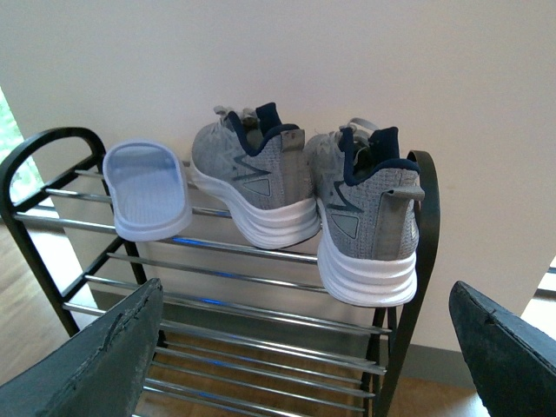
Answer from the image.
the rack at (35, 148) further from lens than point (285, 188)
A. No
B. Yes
B. Yes
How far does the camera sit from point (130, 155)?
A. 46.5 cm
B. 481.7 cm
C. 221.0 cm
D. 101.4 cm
A. 46.5 cm
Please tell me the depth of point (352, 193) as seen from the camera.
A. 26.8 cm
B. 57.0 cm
A. 26.8 cm
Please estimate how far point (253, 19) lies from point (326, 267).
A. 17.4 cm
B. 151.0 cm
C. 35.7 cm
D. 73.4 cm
C. 35.7 cm
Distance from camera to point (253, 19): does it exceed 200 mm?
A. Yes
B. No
A. Yes
